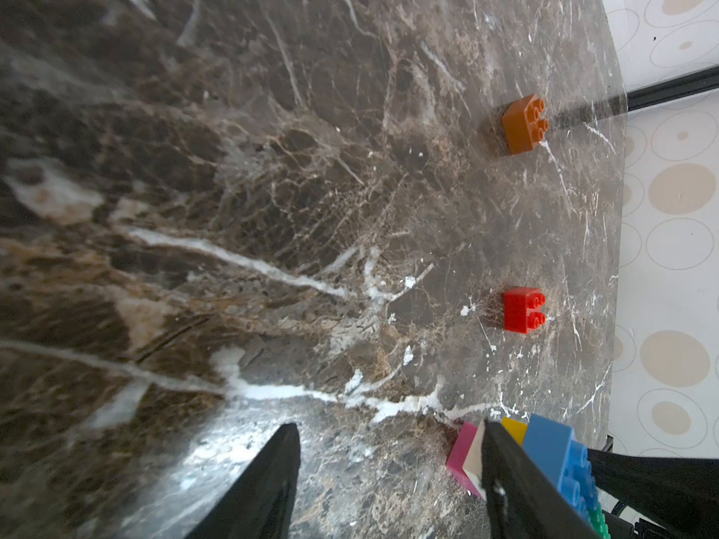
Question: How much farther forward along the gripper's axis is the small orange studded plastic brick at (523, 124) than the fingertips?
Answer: Approx. 20.0cm.

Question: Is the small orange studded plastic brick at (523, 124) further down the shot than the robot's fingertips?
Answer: No.

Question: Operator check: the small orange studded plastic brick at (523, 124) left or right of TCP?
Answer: It's right for the small orange studded plastic brick at (523, 124).

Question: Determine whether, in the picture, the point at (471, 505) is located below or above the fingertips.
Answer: In the picture, the point at (471, 505) is below the fingertips.

